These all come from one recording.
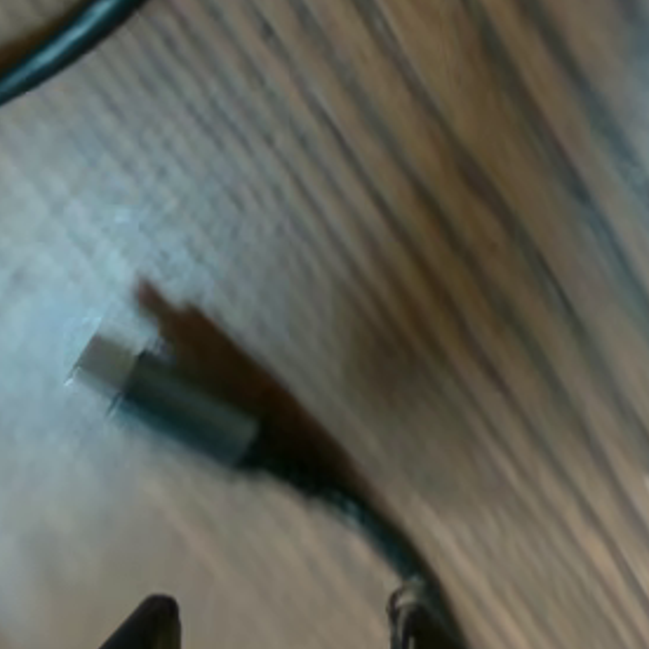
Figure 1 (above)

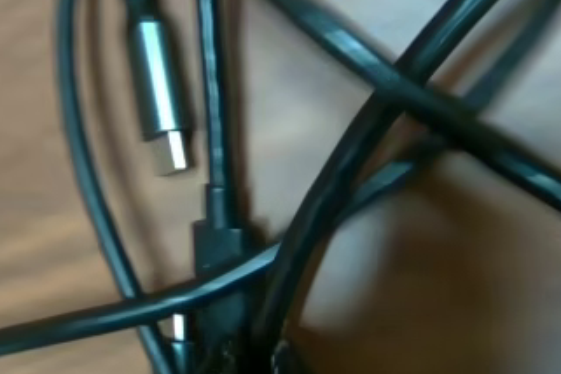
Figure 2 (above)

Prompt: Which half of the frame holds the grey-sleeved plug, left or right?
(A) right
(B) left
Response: (B) left

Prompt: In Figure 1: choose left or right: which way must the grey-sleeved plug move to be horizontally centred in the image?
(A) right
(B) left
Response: (A) right

